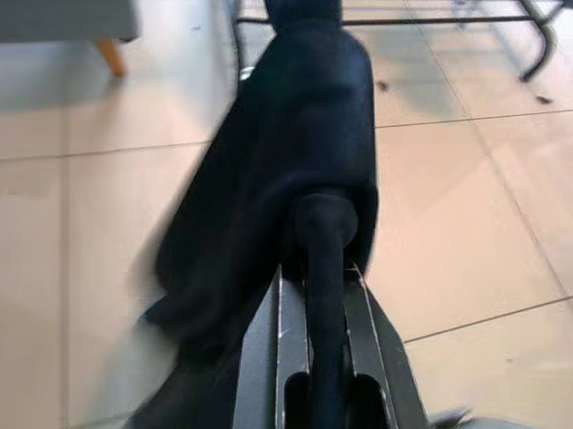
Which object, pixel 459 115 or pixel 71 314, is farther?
pixel 459 115

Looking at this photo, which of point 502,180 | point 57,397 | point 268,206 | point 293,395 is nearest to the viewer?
point 293,395

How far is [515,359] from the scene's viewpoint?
792mm

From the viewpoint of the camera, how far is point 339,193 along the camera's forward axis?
3.89 inches

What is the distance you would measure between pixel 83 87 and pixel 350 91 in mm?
962

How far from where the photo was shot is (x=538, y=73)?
110.0 centimetres

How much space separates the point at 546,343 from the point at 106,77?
120.2cm

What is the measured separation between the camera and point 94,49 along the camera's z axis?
0.931 metres

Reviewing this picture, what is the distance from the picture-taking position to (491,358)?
0.786 m

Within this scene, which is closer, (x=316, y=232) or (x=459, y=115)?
(x=316, y=232)

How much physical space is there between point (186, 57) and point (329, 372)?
3.366ft

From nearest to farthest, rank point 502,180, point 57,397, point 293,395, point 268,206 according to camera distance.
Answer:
point 293,395, point 268,206, point 57,397, point 502,180

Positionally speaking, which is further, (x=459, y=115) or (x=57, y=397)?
(x=459, y=115)

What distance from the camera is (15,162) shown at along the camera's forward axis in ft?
2.666

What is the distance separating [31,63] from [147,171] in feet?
1.353

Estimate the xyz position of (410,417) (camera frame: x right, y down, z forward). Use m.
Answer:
(0.021, 0.034, 0.061)

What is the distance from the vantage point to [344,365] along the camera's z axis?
72 millimetres

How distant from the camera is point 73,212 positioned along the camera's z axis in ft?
2.583

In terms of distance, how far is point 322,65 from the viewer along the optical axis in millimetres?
123

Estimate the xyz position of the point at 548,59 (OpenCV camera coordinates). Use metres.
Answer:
(0.809, -0.479, 1.121)

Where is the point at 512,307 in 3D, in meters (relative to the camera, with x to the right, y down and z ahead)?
(0.516, 0.214, 0.833)

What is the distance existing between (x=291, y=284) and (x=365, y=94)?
0.075m

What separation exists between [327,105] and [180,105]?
0.868 meters
